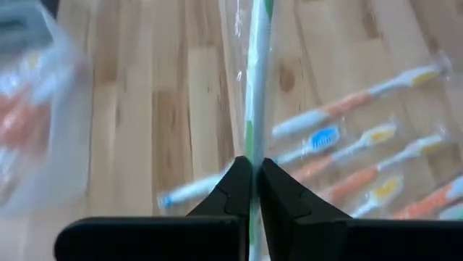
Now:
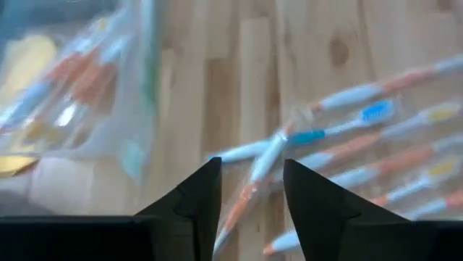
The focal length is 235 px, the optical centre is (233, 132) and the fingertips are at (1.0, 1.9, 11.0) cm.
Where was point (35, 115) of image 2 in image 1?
out of view
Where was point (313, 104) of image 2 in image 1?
[265, 133]
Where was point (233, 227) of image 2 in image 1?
out of view
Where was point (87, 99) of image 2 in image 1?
[17, 145]
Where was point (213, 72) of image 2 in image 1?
[160, 105]
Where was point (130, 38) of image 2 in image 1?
[64, 76]
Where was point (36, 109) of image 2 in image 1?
out of view
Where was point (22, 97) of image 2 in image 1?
out of view
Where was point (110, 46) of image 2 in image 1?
[42, 85]
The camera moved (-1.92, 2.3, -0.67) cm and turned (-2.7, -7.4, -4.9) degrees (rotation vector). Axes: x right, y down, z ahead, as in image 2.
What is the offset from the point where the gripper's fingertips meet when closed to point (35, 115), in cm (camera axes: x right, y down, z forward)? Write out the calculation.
Same point in image 1: out of view, so can't triangulate
Depth by eye: about 24.3 cm
Right of the camera: about -20.7 cm
Down from the camera: about -1.8 cm
Offset = (right, down, depth) - fingertips = (-20.7, -1.8, 24.3) - (1.0, 1.9, 11.0) = (-21.7, -3.7, 13.3) cm
Between the fingers? no
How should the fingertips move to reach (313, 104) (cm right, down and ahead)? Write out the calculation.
Same point in image 1: (265, 133)
Lens distortion: small
Without the rotation = (265, 133) rotated by (2.7, 7.4, 4.9) degrees = (297, 126)
Shift in y = 126 - 104 = 22 px
Pixels from centre = 126 - 132 = -6 px
Depth = (focal length * move down - pixels from centre * move ahead) / shift = (235 * 2.3 - (-6) * (-0.67)) / 22 = (540.5 - 4.02) / 22 = 536.48 / 22 = 24.4 cm
Right of the camera = (x - centre x) * depth / focal length = (313 - 233) * 24.4 / 235 = 8.3 cm
Down from the camera = (y - centre y) * depth / focal length = (104 - 132) * 24.4 / 235 = -2.9 cm
Offset = (right, down, depth) - fingertips = (8.3, -2.9, 24.4) - (1.0, 1.9, 11.0) = (7.3, -4.8, 13.4) cm
Between the fingers? no
